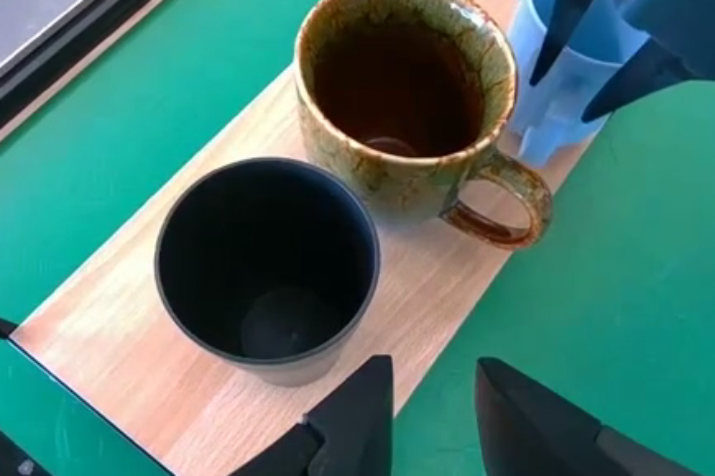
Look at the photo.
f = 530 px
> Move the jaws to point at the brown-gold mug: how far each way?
left 0.001 meters, up 0.068 meters
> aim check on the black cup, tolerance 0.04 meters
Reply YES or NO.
NO
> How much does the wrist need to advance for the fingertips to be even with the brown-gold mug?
roughly 0.213 meters
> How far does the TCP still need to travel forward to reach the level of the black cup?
roughly 0.155 meters
